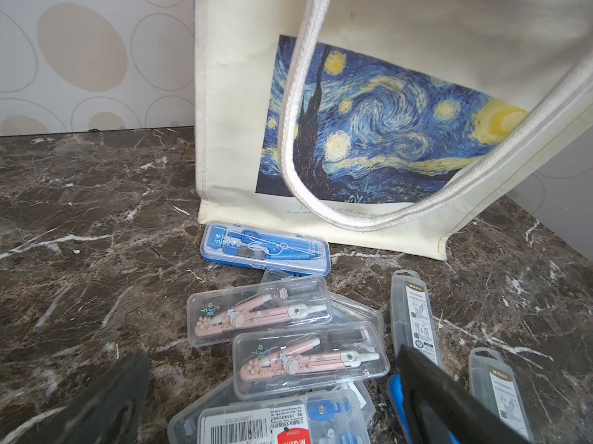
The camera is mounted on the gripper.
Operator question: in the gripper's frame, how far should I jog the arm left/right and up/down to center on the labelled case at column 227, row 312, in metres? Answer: 0.043 metres left; 0.089 metres down
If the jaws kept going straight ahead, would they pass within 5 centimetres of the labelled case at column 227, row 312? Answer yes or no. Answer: No
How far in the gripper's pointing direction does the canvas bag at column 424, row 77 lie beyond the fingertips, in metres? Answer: ~0.171 metres
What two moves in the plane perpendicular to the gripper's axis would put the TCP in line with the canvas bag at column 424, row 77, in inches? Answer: 4.9 inches right; 3.7 inches up
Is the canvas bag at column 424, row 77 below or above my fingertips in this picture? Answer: Above
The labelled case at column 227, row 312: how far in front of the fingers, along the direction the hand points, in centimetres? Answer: ~11.1 centimetres
